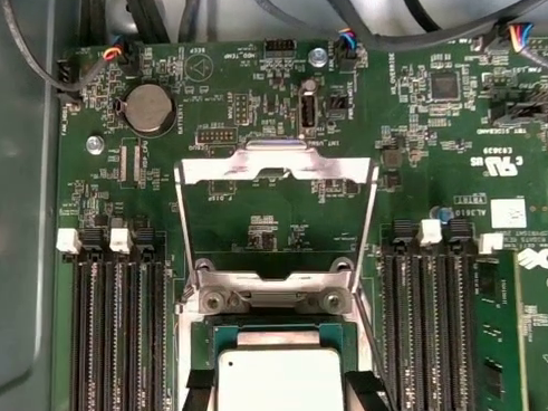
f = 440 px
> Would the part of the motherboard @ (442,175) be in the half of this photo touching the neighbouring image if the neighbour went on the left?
no
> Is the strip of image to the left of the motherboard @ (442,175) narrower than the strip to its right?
no
